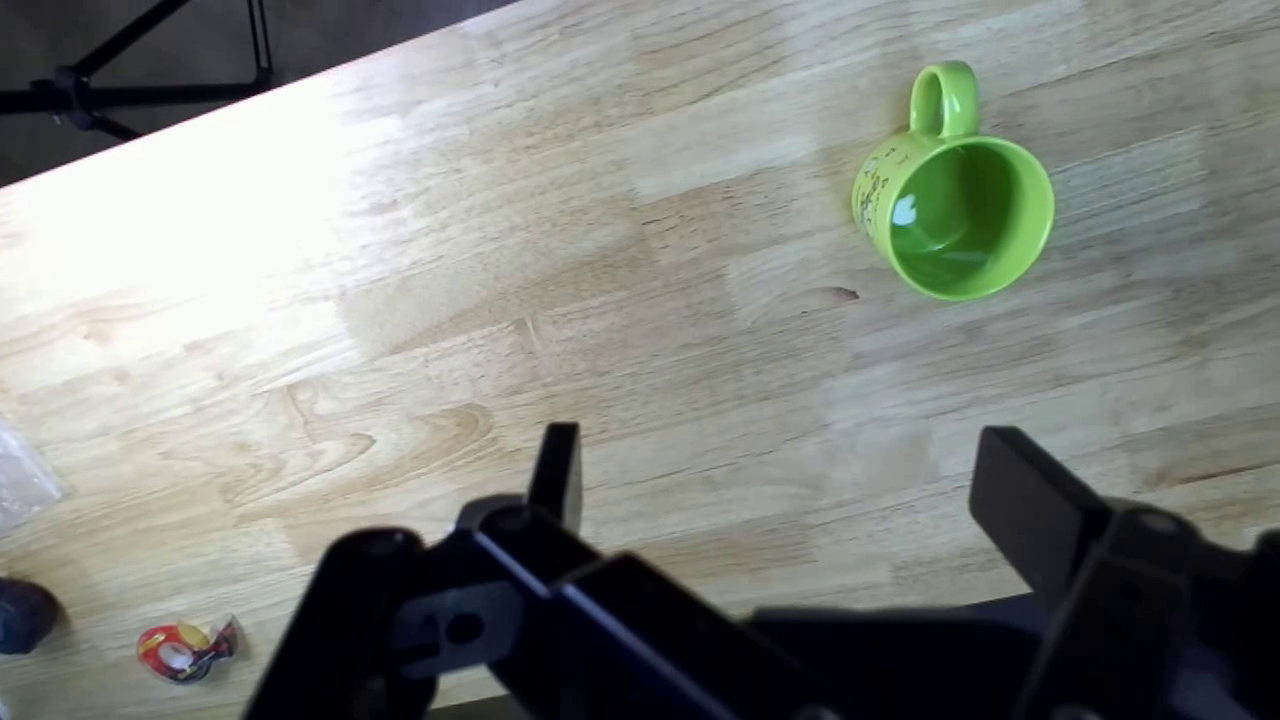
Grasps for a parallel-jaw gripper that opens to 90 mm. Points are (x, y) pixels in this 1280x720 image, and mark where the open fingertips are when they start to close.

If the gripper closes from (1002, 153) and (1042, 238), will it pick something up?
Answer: No

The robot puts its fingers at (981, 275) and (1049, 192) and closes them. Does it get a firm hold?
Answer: No

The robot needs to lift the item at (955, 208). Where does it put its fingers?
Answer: [[922, 196], [1053, 250]]

